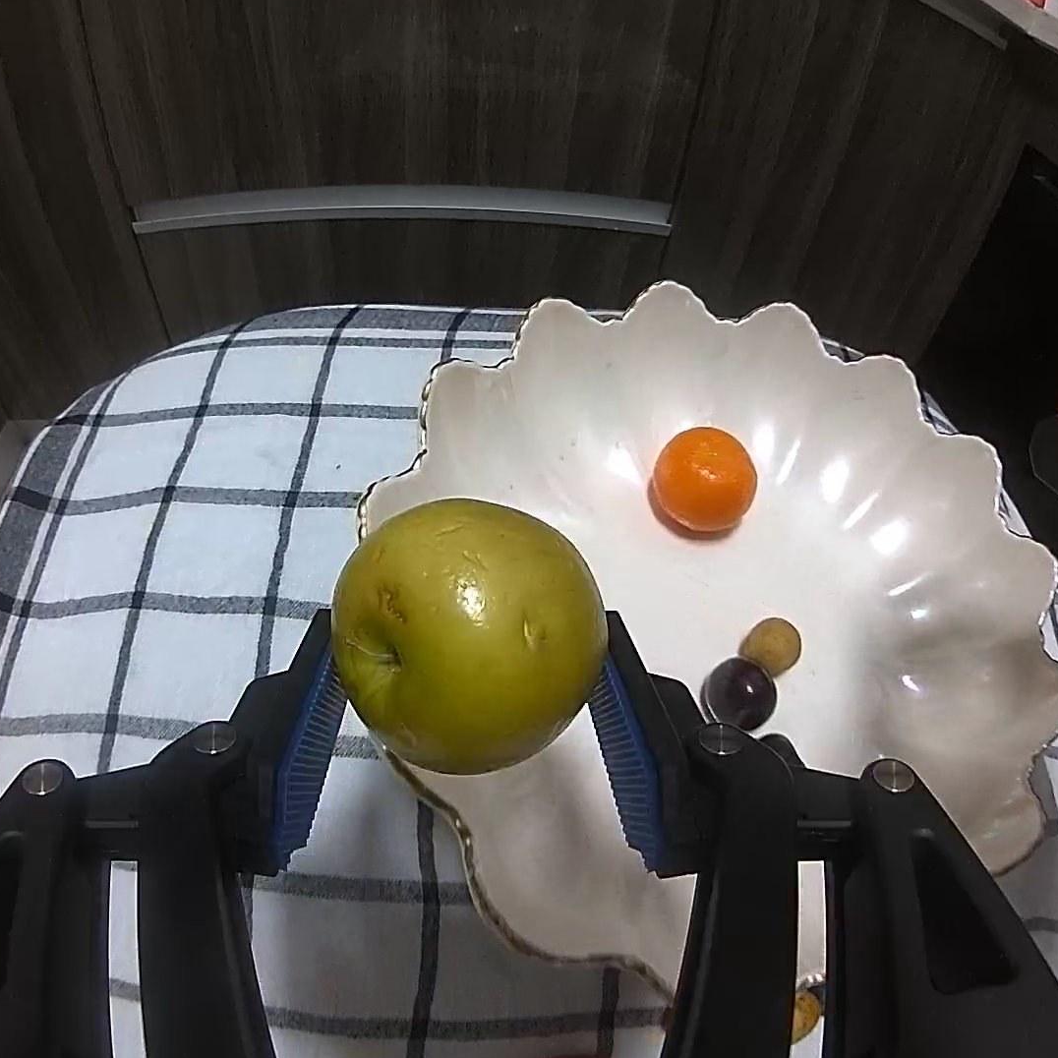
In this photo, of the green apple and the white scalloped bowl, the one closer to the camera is the green apple.
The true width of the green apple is 4.3 cm.
